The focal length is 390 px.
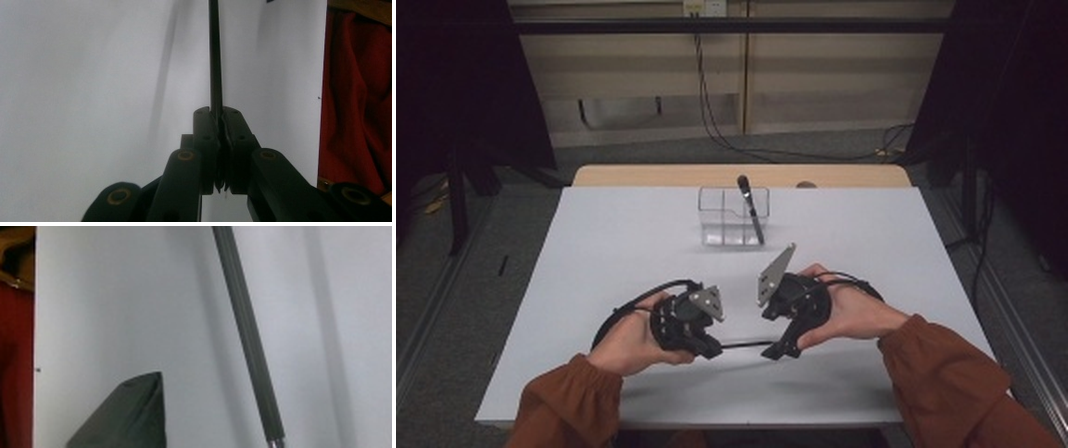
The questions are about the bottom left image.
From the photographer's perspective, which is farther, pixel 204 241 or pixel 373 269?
pixel 204 241

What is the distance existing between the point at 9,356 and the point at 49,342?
7.9 cm

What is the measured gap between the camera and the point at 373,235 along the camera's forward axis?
6.48 inches

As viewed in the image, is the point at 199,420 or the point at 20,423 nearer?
the point at 199,420

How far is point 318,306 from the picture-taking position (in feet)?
0.533

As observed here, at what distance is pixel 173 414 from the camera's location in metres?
0.165

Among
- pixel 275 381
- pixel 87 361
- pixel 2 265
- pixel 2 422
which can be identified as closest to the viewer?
pixel 275 381

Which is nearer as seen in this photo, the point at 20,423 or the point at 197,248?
the point at 197,248

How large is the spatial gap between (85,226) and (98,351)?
2.40 inches

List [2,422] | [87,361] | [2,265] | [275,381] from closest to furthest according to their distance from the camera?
[275,381] → [87,361] → [2,422] → [2,265]

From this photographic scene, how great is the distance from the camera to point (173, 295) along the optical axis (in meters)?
0.178

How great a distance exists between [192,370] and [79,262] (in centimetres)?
7.6

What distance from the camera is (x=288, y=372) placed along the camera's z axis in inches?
6.25

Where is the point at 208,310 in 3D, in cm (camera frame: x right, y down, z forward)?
(0.6, -1.1, 17.3)

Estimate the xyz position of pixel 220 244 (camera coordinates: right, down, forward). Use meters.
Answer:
(0.008, -0.028, 0.123)

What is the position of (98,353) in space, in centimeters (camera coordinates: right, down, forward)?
(-4.3, 0.8, 17.9)

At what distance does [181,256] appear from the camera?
0.596 ft

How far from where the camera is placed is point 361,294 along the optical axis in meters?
0.160

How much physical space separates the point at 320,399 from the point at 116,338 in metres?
0.093

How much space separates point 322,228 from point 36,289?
0.134 meters

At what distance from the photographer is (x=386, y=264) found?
0.526 ft

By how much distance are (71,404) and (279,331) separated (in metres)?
0.097

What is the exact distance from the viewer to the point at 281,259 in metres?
0.171
